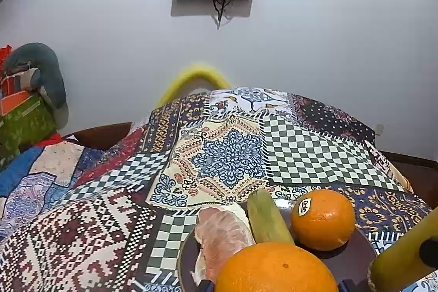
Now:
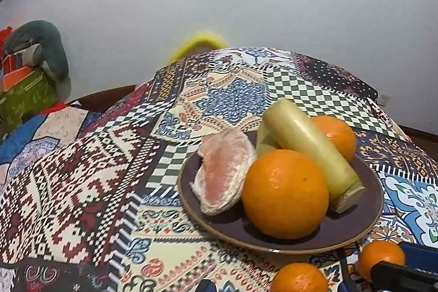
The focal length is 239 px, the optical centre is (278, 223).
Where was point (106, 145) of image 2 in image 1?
[101, 215]
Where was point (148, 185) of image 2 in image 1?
[148, 270]
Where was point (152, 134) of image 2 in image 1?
[148, 201]
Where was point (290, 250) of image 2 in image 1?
out of view
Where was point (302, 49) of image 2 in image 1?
[298, 82]
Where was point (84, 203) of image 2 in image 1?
[87, 289]
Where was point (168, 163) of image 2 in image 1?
[166, 239]
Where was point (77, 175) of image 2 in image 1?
[75, 251]
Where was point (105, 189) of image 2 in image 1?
[106, 273]
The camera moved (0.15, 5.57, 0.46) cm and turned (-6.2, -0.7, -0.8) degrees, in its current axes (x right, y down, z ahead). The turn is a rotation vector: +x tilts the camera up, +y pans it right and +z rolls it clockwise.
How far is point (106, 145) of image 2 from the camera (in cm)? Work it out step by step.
In image 1: (101, 215)
Lens distortion: too large to triangulate
Estimated depth ≈ 21.5 cm
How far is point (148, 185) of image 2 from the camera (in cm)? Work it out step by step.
In image 1: (148, 270)
Lens distortion: too large to triangulate
Estimated depth ≈ 19.6 cm
